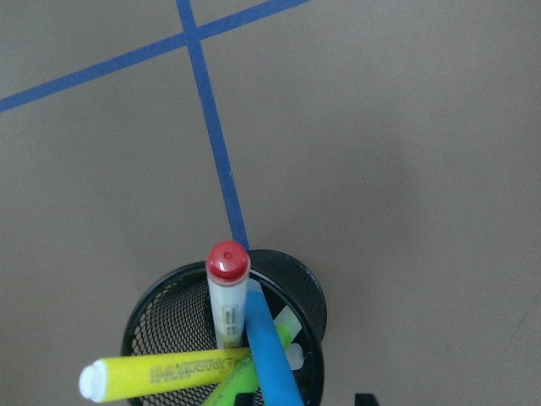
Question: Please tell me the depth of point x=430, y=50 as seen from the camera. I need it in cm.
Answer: approx. 24.4 cm

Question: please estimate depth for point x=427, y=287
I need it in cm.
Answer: approx. 24.1 cm

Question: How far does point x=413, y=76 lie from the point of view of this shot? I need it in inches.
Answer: approx. 9.7 in

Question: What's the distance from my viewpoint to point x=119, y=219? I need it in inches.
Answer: approx. 11.1 in

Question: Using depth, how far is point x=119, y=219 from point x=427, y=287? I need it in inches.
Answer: approx. 8.4 in

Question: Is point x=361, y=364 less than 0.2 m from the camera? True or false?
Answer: false

